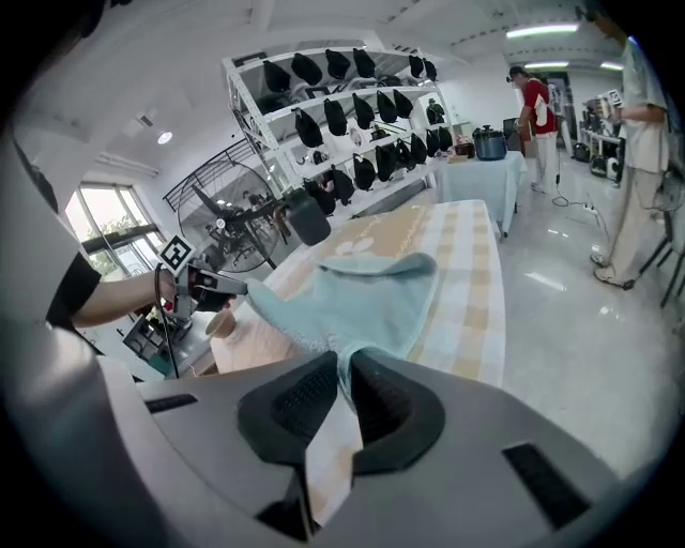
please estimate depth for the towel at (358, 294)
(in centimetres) Somewhere near 30.1 cm.
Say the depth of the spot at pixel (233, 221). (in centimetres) That's 93.2 cm.
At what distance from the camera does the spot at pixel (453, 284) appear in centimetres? That's 23.1 cm.
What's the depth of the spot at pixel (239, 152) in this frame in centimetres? It's roughly 424.3 cm from the lens.
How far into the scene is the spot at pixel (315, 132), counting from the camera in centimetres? It's about 79.4 cm away.
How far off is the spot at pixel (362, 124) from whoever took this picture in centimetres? About 91.0 cm.
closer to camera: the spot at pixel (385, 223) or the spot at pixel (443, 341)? Looks like the spot at pixel (443, 341).
